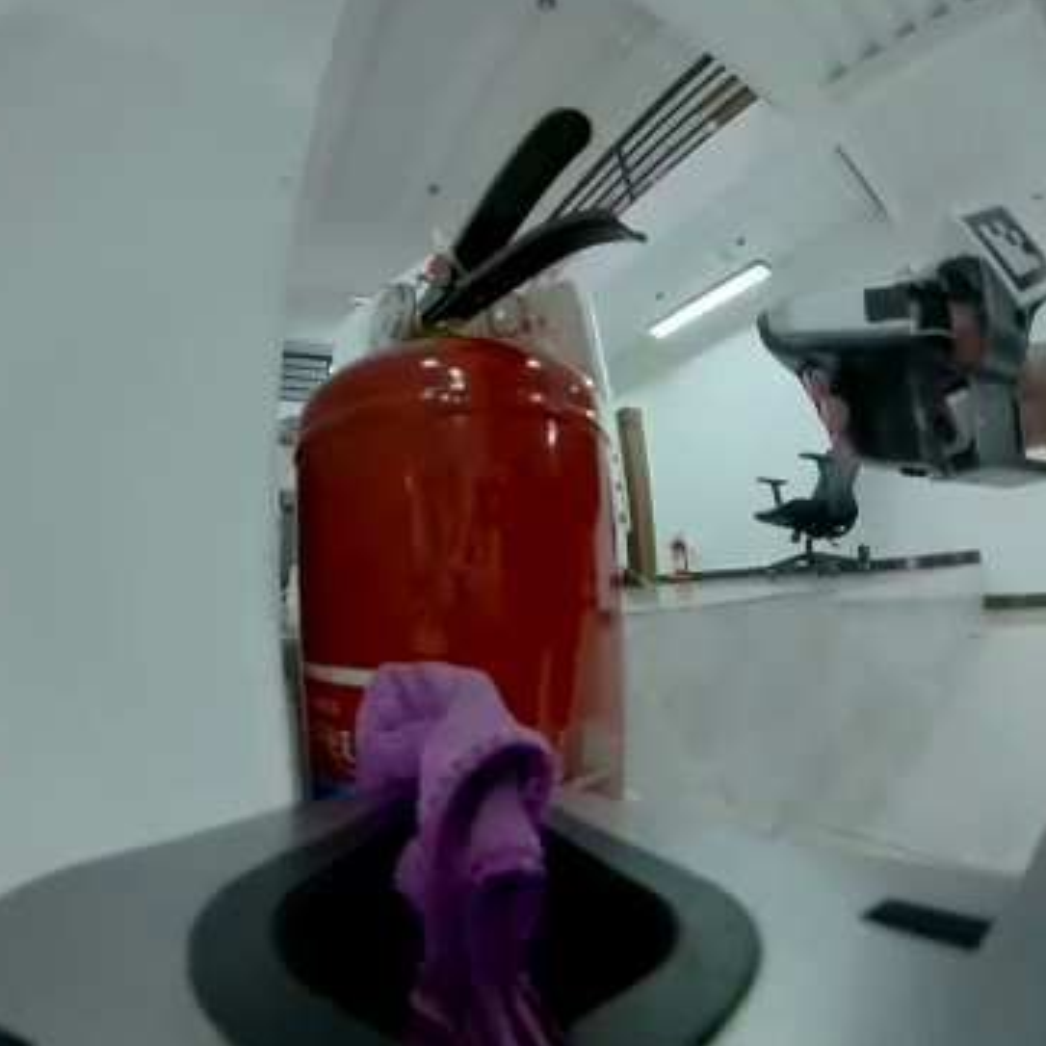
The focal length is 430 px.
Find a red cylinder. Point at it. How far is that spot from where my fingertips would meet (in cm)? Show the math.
Where the fingertips would meet: at (496, 771), depth ≈ 11.0 cm
Red cylinder: at (455, 489), depth ≈ 11.9 cm
Forward = object depth − fingertip depth = 11.9 − 11.0 = 0.9 cm
Right of the fingertips ≈ -1.1 cm
Down from the fingertips ≈ -7.6 cm
Distance = √(forward² + right² + down²) = √(0.9² + (-1.1)² + (-7.6)²) = 7.7 cm
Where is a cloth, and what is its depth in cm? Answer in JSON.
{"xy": [443, 746], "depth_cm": 9.3}
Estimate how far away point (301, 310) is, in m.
5.538
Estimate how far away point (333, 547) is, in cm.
12.9
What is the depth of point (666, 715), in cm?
35.4
